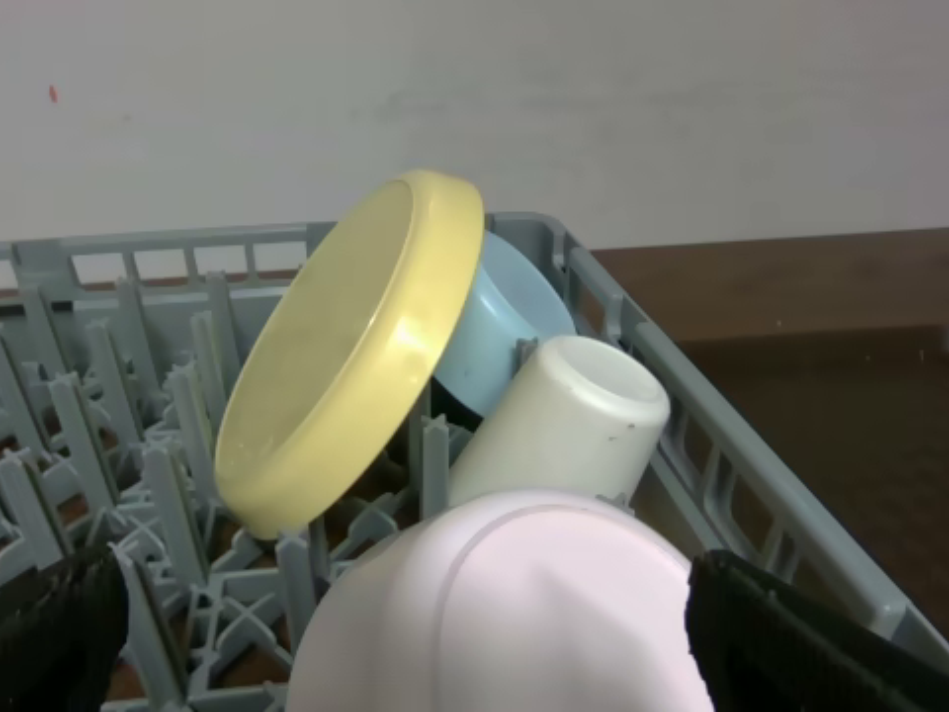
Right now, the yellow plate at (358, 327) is 0.143 meters from the gripper tips.
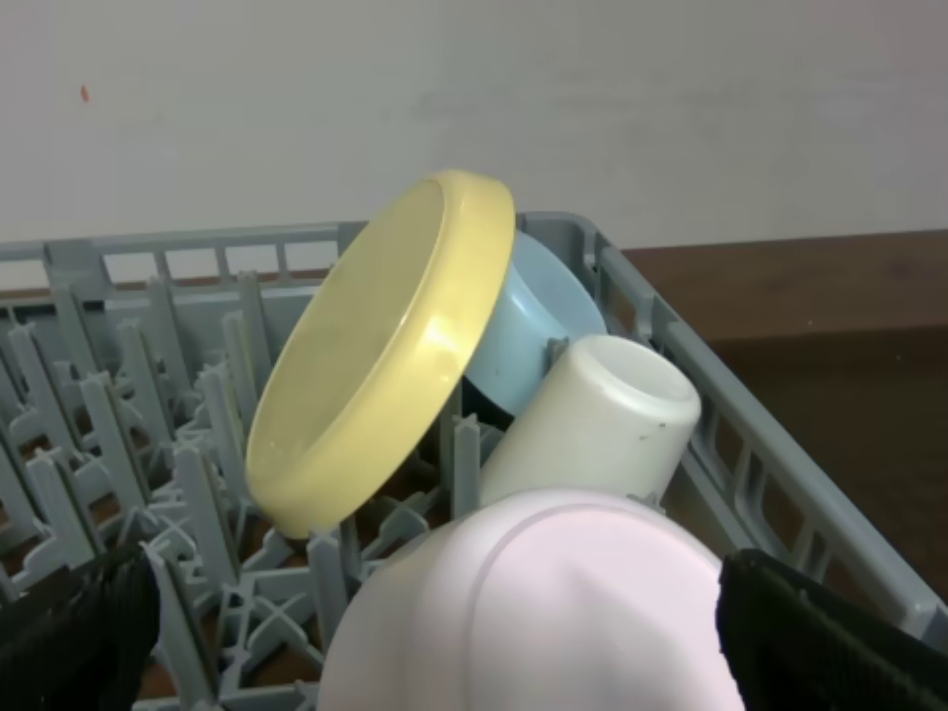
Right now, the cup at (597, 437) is 0.160 meters from the gripper tips.
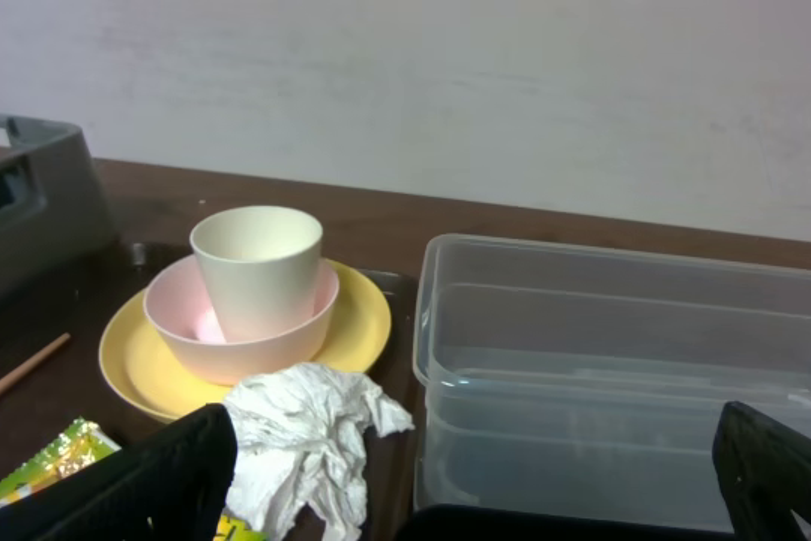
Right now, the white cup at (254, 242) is 0.272 meters from the gripper tips.
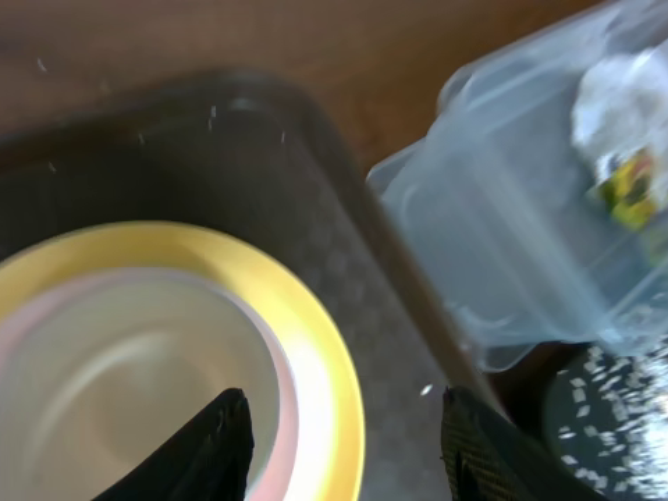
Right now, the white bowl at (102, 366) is 0.151 meters from the gripper tips.
